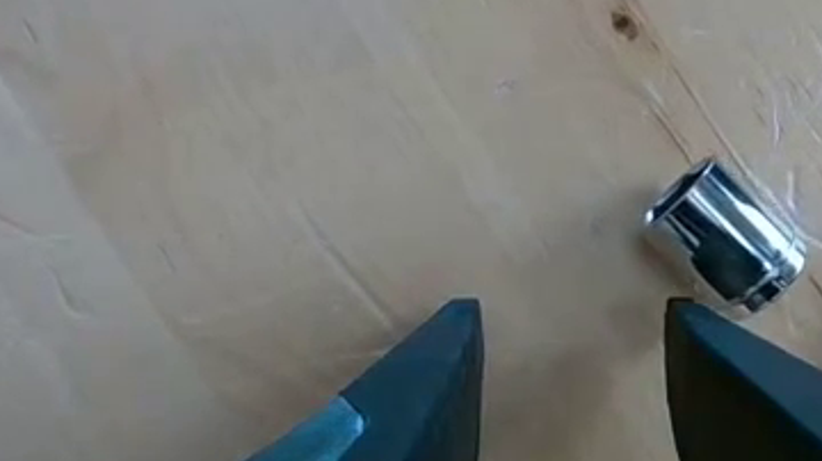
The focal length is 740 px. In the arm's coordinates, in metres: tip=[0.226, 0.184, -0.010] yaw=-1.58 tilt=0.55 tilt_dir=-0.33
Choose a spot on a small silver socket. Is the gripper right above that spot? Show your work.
Small silver socket: at (727, 233)
Going straight down, the gripper lands at: (566, 333)
Offset right in the picture ≈ 0.023 m
Offset up in the picture ≈ 0.015 m
Picture right, in the arm's axes = (cos(yaw), sin(yaw)) = (cos(-1.58), sin(-1.58)) = (-0.009, -1.000)
Picture up, in the arm's axes = (-sin(yaw), cos(yaw)) = (1.000, -0.009)
Move = offset right × picture right + offset up × picture up = 0.023 × (-0.009, -1.000) + 0.015 × (1.000, -0.009) = (0.015, -0.023) m
New position = tip + move = (0.226, 0.184) + (0.015, -0.023) = (0.241, 0.161) m
Distance to move = √(0.015² + (-0.023)²) = 0.027 m
Lined up (within 0.02 m)? 0.027 ≥ 0.02, so no
